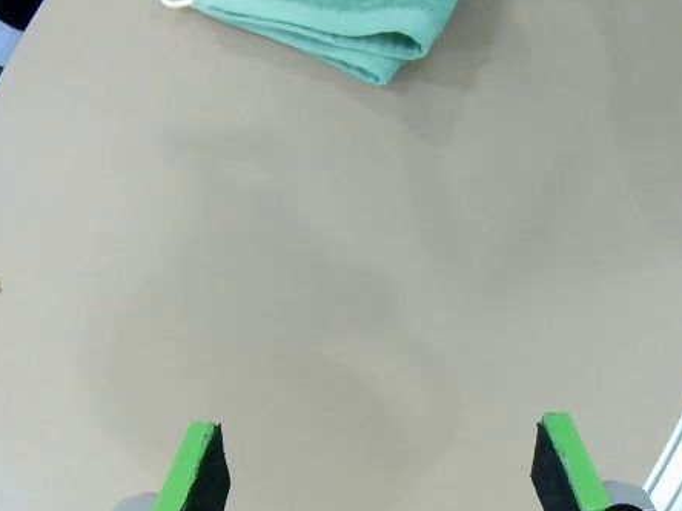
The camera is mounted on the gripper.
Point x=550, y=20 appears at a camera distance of 34.4 centimetres.
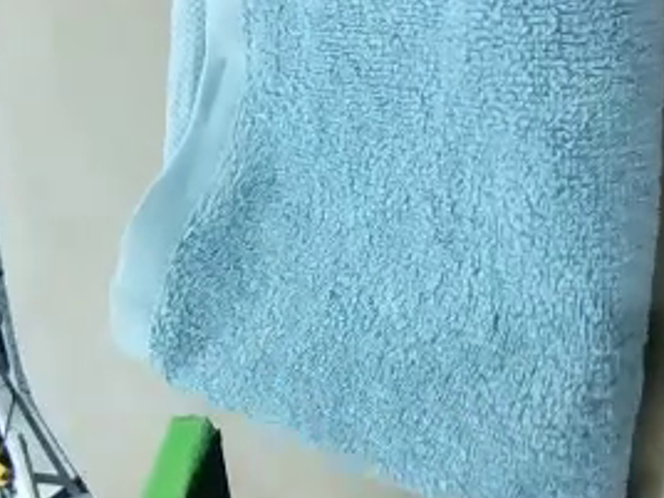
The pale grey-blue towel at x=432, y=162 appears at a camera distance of 20.2 centimetres.
